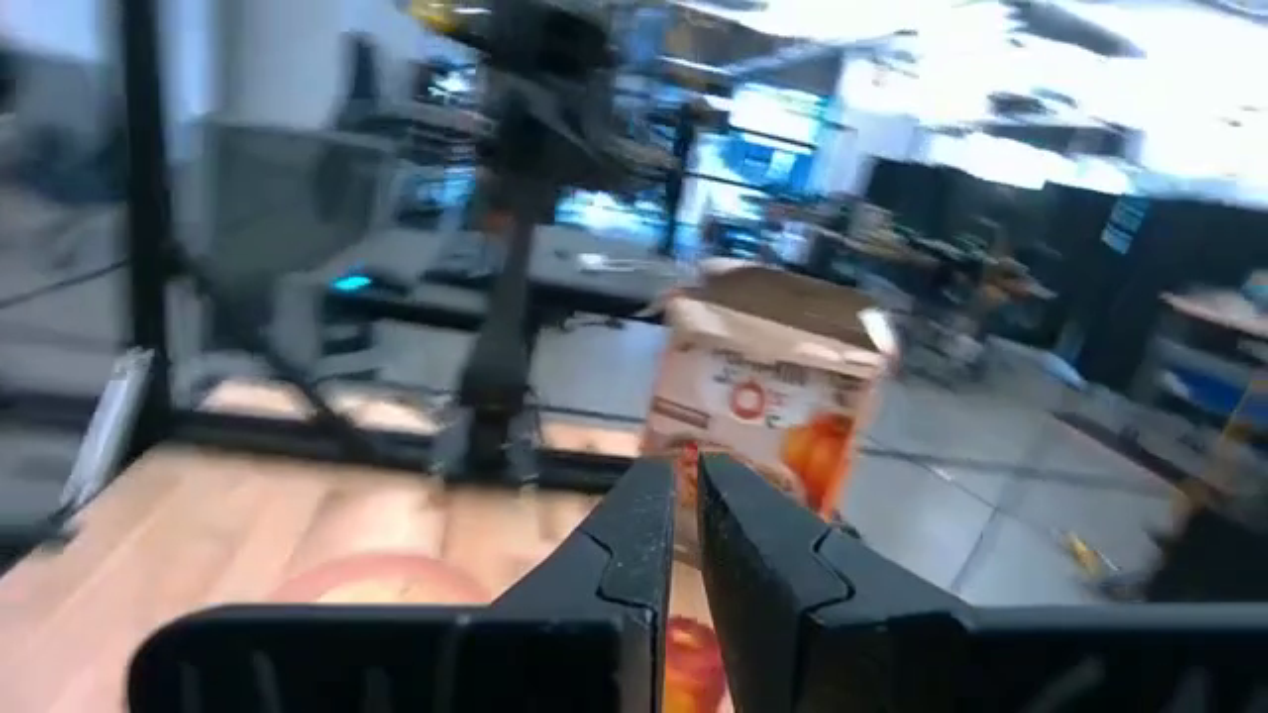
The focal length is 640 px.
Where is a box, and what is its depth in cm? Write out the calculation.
Location: (781, 347)
Opposite edges: (653, 399), (856, 433)
Size in the image = √((856 − 653)² + (433 − 399)²) = 206 px
Physical size ≈ 20.4 cm
Distance from the camera = focal length × physical size ÷ size in the image = 640 × 20.4 ÷ 206 = 63.4 cm
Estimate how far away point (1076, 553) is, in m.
2.719
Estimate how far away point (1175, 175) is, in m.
4.457
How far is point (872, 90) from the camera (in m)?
4.907
